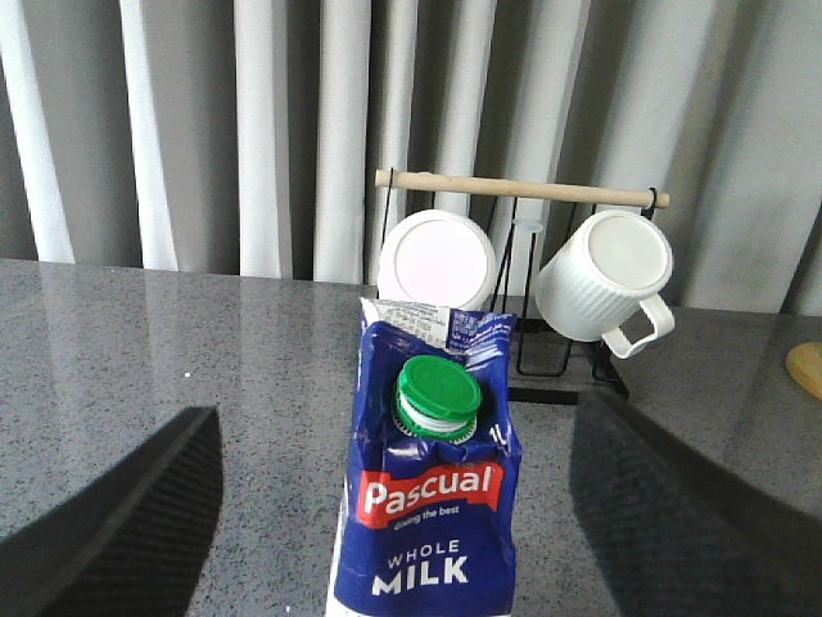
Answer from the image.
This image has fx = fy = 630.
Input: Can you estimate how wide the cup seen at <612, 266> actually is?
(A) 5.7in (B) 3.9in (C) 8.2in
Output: (B) 3.9in
